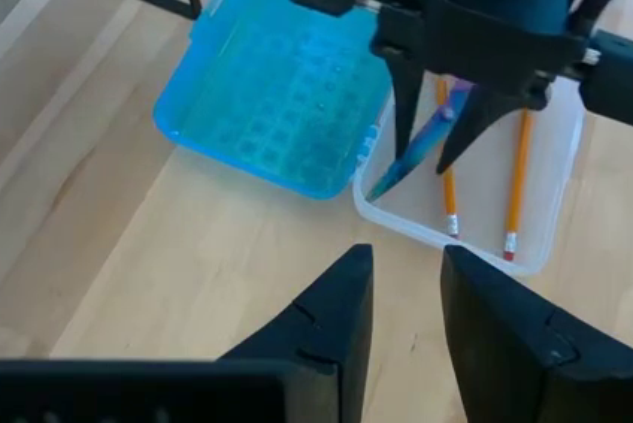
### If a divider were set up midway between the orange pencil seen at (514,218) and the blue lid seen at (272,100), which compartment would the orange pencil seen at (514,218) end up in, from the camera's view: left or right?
Right

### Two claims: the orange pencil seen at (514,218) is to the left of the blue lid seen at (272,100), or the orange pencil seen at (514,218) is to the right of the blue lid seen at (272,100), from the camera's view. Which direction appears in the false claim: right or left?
Left

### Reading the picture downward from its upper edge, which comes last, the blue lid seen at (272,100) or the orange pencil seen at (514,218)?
The orange pencil

